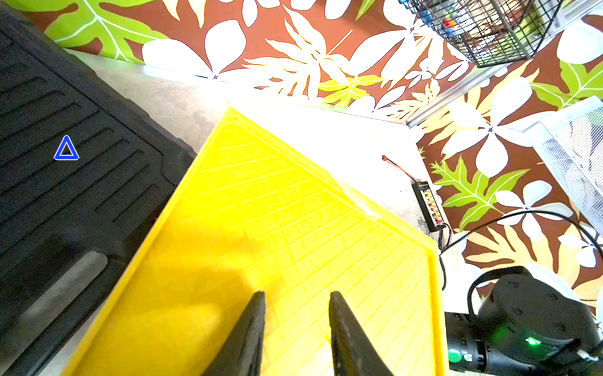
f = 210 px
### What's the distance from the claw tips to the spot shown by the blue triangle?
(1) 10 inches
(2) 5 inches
(1)

